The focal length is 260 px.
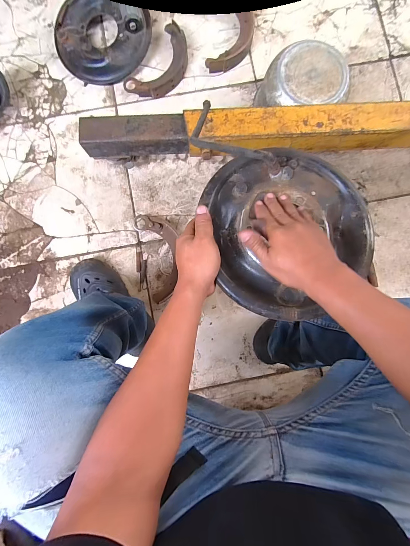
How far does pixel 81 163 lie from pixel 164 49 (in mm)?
397

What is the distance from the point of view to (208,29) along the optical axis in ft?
2.424

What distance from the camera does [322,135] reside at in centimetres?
56.3

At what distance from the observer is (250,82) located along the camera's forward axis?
737 millimetres

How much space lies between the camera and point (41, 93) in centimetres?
72.7

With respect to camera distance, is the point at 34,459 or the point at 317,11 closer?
the point at 34,459

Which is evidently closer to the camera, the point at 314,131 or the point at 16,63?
the point at 314,131

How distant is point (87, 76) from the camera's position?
28.44 inches

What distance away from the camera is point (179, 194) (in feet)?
2.341

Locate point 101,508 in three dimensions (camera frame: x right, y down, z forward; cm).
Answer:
(-8.0, 18.3, 20.4)

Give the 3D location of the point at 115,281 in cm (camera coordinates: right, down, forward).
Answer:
(-22.8, 2.1, 66.4)

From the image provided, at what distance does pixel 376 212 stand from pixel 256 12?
660 mm

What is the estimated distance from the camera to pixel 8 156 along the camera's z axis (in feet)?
2.351

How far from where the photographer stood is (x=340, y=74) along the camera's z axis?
61.1cm

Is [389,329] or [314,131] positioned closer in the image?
[389,329]

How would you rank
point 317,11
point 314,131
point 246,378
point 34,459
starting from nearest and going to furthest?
1. point 34,459
2. point 314,131
3. point 246,378
4. point 317,11

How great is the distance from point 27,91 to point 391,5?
1055 mm

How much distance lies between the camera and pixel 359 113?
0.561 meters

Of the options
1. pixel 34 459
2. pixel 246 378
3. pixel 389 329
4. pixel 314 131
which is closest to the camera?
pixel 34 459

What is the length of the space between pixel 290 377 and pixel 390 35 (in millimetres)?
995

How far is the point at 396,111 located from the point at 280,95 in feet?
0.819

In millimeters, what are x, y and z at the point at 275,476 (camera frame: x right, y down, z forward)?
(84, 241, 310)

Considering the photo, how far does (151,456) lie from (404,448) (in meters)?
0.277
